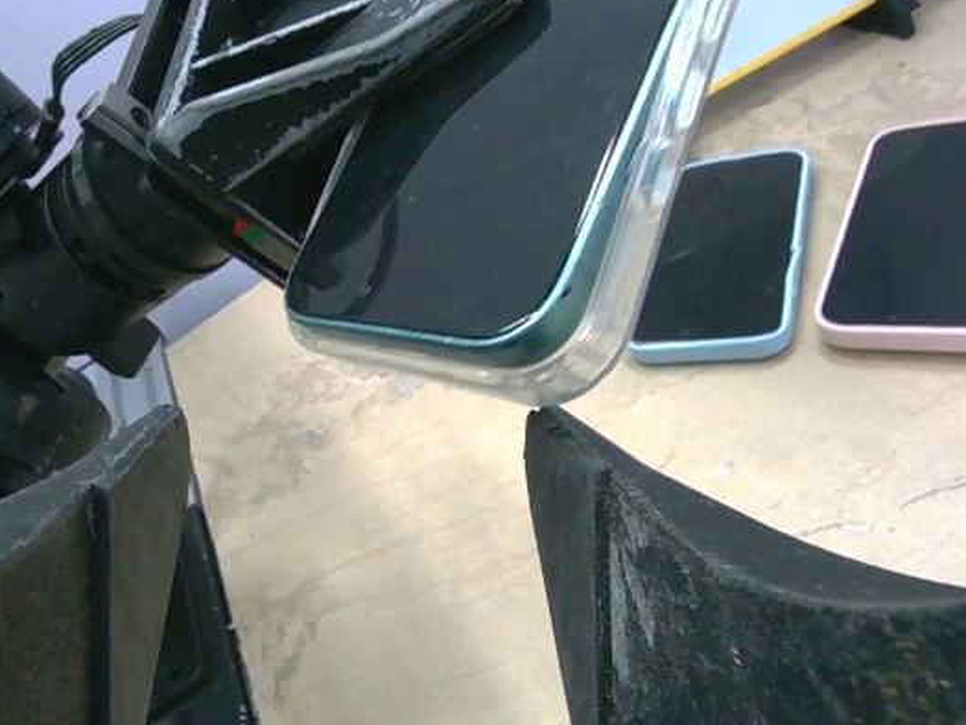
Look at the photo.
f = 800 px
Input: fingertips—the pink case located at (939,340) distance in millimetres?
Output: 278
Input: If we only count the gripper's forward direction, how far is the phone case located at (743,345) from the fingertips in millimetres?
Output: 139
